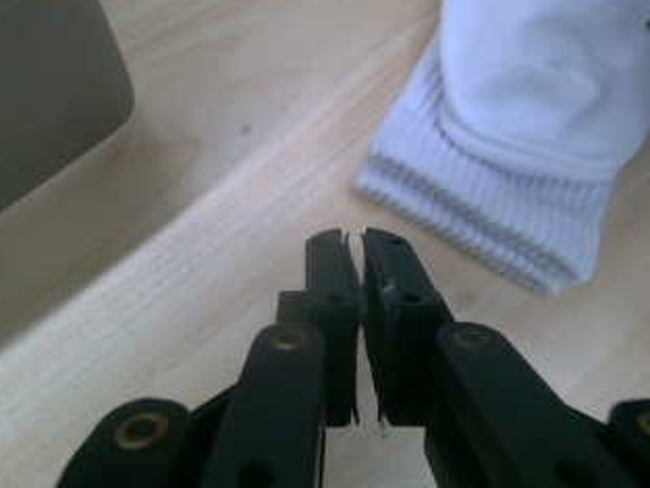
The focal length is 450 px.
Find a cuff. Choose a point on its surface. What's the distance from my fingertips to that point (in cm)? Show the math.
Where the fingertips would meet: at (348, 269), depth ≈ 11.4 cm
Cuff: at (493, 217), depth ≈ 13.0 cm
Ahead = object depth - fingertip depth = 13.0 - 11.4 = 1.6 cm
Right of the fingertips ≈ 4.3 cm
Down from the fingertips ≈ -1.4 cm
Distance = √(ahead² + right² + down²) = √(1.6² + 4.3² + (-1.4)²) = 4.8 cm
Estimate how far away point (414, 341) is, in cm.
6.4
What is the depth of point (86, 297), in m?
0.124
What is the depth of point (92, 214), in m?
0.127
